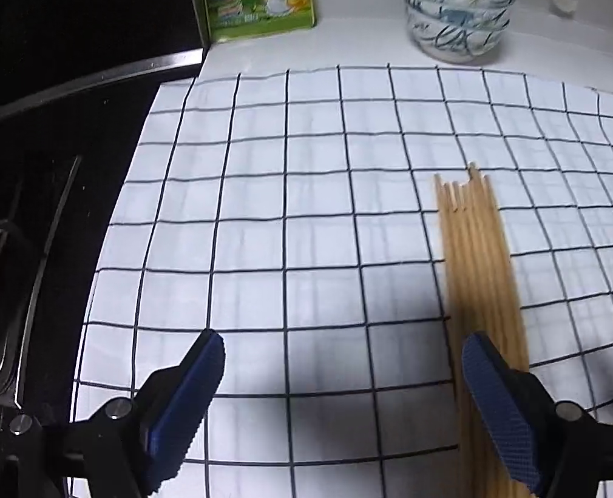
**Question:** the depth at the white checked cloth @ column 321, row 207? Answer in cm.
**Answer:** Looks like 25.6cm.

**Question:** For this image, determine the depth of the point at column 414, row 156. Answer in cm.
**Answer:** It's about 27.6cm away.

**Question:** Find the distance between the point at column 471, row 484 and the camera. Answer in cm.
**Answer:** Somewhere near 15.9cm.

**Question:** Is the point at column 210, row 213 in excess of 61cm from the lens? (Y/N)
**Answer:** N

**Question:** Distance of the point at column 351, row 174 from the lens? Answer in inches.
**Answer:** The depth is 10.6in.

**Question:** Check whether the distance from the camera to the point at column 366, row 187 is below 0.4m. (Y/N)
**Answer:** Y

